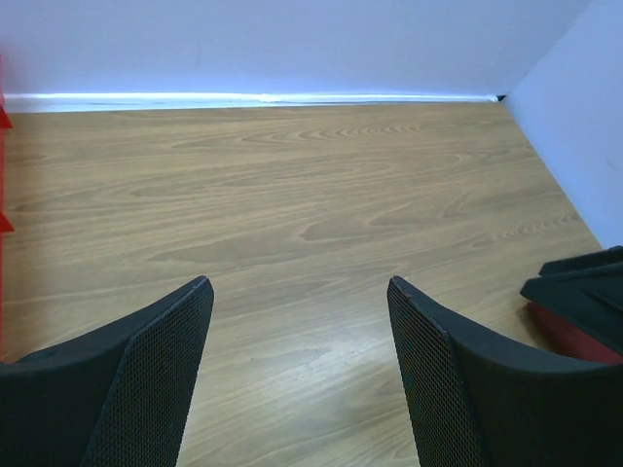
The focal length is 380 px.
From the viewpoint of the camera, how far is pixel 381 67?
647mm

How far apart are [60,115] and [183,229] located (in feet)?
0.752

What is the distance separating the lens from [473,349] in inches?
3.06

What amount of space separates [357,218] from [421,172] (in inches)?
6.52

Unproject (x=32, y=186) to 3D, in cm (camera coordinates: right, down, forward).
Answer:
(-32.7, -6.0, 43.8)

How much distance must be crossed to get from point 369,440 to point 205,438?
17.2 centimetres

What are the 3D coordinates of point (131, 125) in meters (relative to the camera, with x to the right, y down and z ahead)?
(-0.249, -0.153, 0.516)

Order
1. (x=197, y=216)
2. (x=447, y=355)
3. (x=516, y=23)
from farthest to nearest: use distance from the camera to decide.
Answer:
(x=516, y=23) > (x=197, y=216) > (x=447, y=355)

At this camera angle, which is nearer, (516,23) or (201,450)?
(201,450)

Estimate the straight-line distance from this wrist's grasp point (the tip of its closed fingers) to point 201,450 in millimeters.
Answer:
299

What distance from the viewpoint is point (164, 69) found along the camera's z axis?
0.525 meters

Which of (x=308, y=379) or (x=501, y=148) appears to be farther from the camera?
(x=501, y=148)

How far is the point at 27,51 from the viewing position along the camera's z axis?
0.451 metres

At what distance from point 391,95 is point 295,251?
390 millimetres

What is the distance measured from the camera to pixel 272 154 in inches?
22.16

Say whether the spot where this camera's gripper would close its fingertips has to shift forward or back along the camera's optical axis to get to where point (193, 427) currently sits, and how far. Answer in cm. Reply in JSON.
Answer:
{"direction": "forward", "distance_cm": 21.9}

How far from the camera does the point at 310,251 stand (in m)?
0.501

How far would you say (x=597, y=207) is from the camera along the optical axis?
71.5cm

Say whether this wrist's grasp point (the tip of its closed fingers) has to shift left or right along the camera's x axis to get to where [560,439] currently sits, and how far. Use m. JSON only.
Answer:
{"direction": "right", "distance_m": 0.040}

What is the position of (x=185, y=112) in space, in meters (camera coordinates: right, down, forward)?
(-0.188, -0.184, 0.554)

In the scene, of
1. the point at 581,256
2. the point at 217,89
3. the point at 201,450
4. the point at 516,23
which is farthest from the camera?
the point at 516,23

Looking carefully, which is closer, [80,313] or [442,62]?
[80,313]

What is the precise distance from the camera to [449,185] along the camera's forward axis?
25.17 inches

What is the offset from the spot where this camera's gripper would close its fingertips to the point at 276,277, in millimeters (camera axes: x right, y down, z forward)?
(-39, 30, 321)

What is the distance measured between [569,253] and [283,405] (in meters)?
0.551

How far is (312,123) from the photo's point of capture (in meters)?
0.619

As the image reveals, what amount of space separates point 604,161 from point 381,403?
2.038 feet
